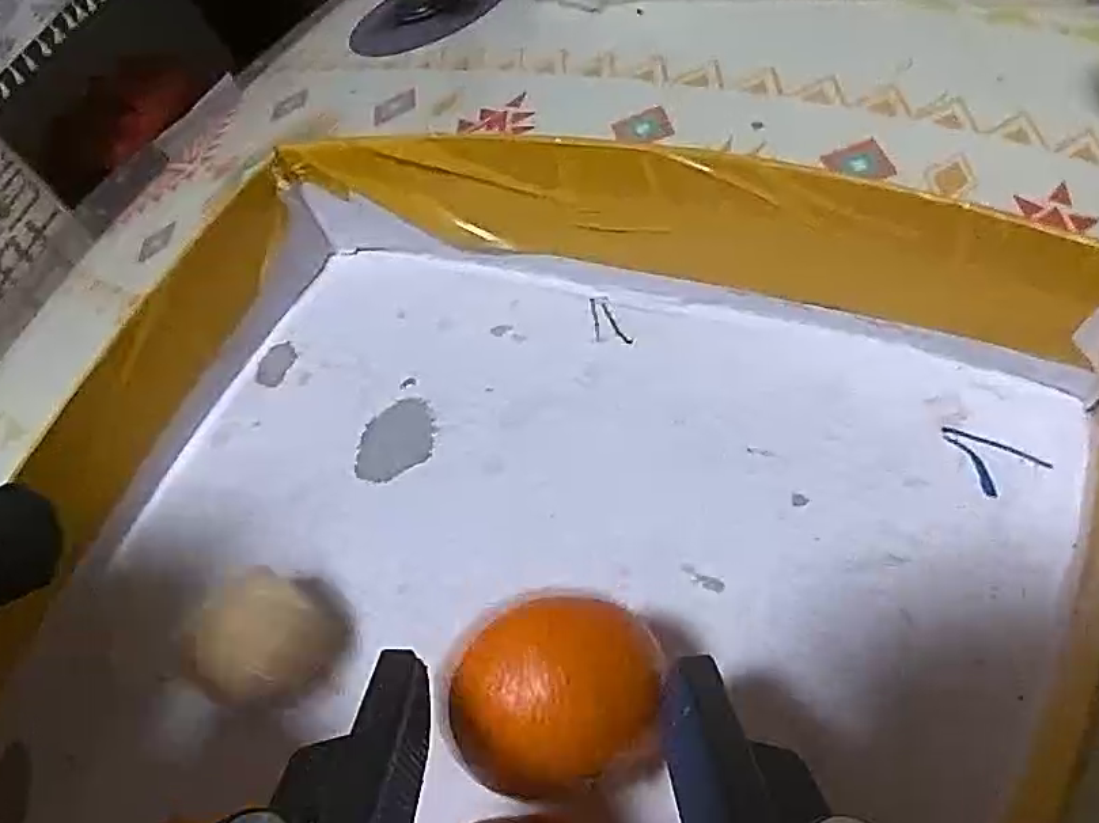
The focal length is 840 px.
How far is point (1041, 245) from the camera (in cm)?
12.7
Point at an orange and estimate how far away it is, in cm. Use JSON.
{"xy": [553, 689], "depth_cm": 11.6}
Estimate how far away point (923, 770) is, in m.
0.12
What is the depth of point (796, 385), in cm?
17.3
